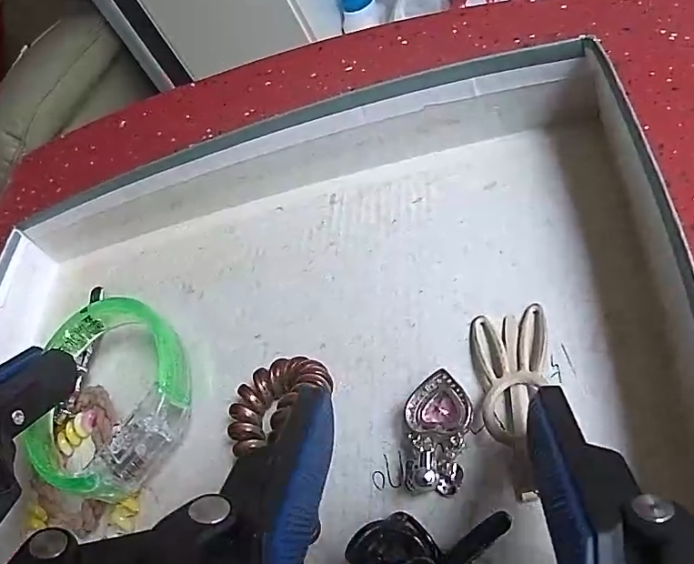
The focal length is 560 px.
Operator: How far from the spot at pixel [437, 241] is the spot at pixel [594, 83], in centimetres? Answer in JSON.
Robot: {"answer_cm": 7.8}
Operator: which one is more distant the spot at pixel [234, 213] or the spot at pixel [437, 241]
Answer in JSON.
Robot: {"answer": "spot at pixel [234, 213]"}
Operator: Range to the spot at pixel [637, 406], in centimetres? Answer in JSON.
Robot: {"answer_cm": 12.7}
Operator: So which is further, the spot at pixel [495, 347] or the spot at pixel [584, 14]? Answer in JSON.
Robot: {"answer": "spot at pixel [584, 14]"}
